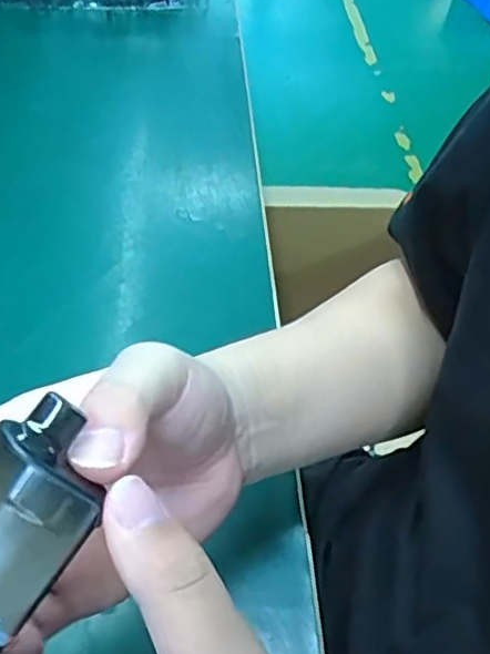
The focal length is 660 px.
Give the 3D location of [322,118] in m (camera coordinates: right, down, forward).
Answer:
(0.228, -0.618, 1.922)

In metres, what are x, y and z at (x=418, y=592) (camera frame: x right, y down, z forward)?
(0.080, 0.123, 0.326)

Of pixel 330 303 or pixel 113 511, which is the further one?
pixel 330 303

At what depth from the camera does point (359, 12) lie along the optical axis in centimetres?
233.1

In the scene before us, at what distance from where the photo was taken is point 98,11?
31.33 inches

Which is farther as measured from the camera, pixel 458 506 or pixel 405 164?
pixel 405 164

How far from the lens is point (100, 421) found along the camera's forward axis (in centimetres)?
20.1

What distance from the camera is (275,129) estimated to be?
71.43 inches

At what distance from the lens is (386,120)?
193.3 cm

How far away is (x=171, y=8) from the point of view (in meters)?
0.806

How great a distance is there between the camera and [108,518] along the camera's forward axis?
0.181 metres

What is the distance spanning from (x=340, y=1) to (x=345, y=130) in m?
0.820

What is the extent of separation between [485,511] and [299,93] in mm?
1877

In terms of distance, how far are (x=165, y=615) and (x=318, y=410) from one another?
0.174 metres

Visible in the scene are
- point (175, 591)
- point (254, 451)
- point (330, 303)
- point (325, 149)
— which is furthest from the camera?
point (325, 149)

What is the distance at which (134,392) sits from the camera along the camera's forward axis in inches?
8.32

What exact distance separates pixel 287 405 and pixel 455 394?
78mm

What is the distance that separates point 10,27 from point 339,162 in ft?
3.807

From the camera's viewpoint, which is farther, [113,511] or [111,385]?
[111,385]

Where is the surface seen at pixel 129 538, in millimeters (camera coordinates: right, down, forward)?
(-31, 55, 179)

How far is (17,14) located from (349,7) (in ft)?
6.163

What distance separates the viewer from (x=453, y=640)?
30.0 centimetres

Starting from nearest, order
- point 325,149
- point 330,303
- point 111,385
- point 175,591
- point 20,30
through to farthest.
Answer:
point 175,591 → point 111,385 → point 330,303 → point 20,30 → point 325,149
